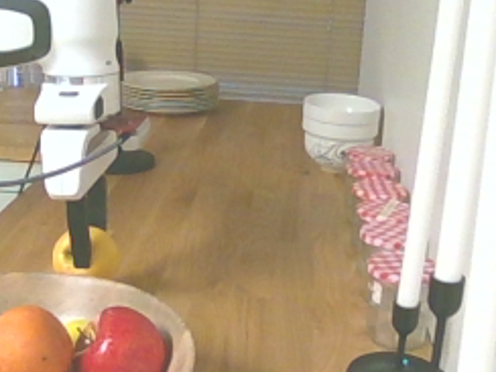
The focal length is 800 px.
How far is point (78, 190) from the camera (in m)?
0.85
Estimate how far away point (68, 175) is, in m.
0.84
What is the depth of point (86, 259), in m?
0.93
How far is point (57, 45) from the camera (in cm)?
86.1
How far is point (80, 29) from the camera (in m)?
0.85
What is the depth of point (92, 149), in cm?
89.9
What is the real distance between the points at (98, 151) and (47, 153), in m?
0.10
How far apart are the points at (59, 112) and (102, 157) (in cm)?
12.0
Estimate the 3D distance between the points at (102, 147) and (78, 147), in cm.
10.9
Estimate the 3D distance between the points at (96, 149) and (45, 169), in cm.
8.9
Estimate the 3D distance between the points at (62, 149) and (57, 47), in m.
0.12
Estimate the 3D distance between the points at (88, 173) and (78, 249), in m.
0.10
